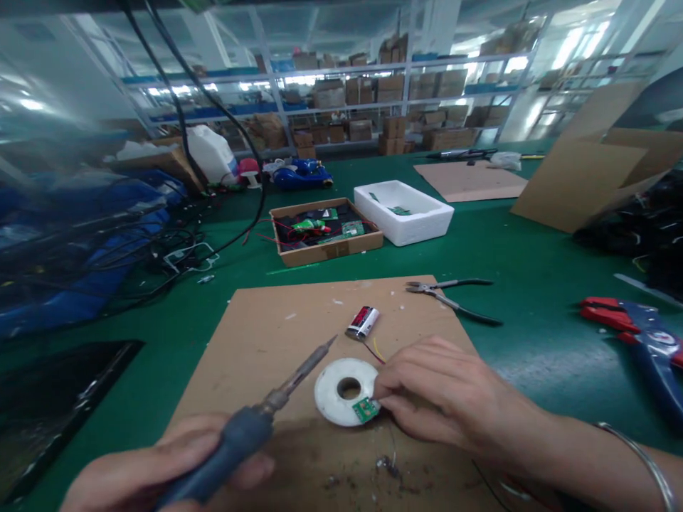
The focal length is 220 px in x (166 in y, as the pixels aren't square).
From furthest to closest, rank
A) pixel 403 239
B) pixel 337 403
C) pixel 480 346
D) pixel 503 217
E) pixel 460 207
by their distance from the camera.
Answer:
pixel 460 207 > pixel 503 217 > pixel 403 239 > pixel 480 346 > pixel 337 403

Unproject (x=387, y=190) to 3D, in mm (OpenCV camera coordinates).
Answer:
(110, -209, 526)

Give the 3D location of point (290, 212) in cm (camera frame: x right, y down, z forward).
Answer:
(-11.8, -13.3, 51.8)

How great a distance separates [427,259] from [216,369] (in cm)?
36.2

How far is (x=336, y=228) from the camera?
461mm

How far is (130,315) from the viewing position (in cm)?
35.1

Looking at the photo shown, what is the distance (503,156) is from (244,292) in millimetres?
967

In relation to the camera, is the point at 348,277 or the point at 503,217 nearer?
the point at 348,277

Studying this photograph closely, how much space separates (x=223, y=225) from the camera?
1.955ft

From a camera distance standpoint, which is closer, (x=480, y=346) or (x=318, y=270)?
(x=480, y=346)

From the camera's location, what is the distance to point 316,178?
0.709 m

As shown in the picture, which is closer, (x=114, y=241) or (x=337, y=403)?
(x=337, y=403)

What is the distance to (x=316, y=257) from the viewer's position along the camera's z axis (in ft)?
1.302

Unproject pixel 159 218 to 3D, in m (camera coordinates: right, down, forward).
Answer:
(-0.452, -0.124, 0.568)

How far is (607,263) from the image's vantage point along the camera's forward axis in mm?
346

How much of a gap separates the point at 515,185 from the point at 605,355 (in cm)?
61.2

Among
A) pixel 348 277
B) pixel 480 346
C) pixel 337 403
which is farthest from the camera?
pixel 348 277

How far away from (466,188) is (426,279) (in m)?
0.479

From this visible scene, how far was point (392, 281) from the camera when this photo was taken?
0.349m

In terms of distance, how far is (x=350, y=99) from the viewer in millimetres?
3105

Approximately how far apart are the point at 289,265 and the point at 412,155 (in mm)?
895

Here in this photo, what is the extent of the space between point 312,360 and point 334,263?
26.4cm

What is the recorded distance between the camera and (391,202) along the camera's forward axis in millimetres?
547
